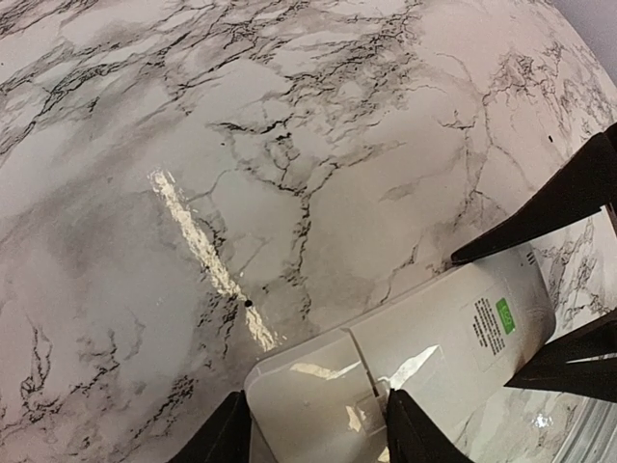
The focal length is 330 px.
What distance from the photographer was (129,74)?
116 mm

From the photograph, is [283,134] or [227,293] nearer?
[227,293]

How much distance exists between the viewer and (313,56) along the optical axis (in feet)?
0.475

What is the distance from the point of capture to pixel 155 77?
4.69 inches

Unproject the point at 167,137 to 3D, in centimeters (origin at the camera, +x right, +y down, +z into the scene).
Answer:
(-5.8, -4.0, 11.5)

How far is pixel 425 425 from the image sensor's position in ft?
0.223

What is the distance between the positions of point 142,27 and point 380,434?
0.201 metres

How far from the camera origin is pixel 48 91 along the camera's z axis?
103mm

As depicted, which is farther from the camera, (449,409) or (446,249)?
(446,249)

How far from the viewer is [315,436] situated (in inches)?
3.28

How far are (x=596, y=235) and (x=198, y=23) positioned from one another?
29.9 centimetres

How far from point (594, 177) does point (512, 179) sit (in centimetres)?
9.8

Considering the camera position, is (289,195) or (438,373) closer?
(438,373)

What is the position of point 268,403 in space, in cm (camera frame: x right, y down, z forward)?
(-1.3, 4.7, 8.3)

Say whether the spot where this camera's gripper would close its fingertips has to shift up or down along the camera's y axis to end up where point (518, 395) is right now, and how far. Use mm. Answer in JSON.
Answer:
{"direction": "down", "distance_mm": 27}

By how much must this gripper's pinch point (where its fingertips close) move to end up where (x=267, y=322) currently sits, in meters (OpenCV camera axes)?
(-0.017, -0.024, 0.016)

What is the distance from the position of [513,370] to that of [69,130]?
21.0 centimetres

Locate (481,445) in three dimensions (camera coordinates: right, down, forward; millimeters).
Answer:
(79, 98, 119)

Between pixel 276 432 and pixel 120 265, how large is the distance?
0.075 metres

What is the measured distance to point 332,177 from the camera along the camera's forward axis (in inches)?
5.11

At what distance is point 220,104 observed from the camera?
0.124m

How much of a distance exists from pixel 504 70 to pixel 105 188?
0.266 metres

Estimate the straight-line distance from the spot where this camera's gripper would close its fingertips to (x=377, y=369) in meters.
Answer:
0.022

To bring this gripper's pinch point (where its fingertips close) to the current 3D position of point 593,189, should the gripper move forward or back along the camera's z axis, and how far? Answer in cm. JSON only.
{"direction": "back", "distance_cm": 2.0}

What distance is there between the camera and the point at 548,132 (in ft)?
0.635
